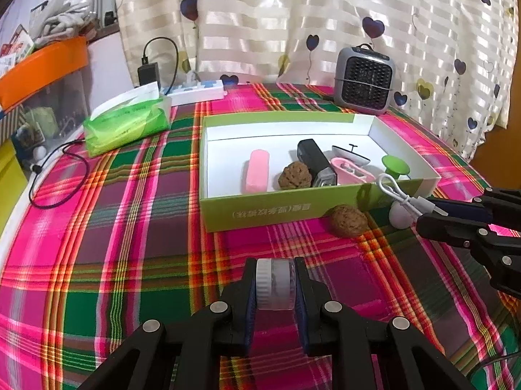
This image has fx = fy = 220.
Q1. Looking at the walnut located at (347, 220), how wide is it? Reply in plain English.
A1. Roughly 1.2 inches.

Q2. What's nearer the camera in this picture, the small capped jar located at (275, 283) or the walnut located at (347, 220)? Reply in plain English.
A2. The small capped jar is nearer.

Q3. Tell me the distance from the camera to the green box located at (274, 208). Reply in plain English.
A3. Maybe 6.4 inches.

